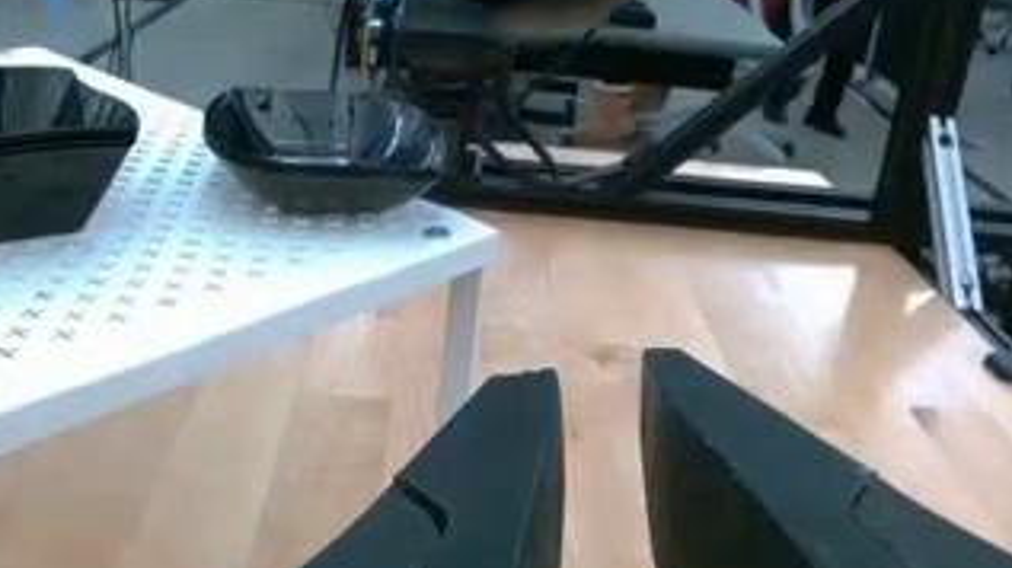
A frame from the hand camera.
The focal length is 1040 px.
How long is the glossy black square dish located at (330,151) in actual size in centimetres?
7.8 cm
Estimate how far from the lens the glossy black square dish located at (330,151) is. I need it in centimetres.
35.2 cm
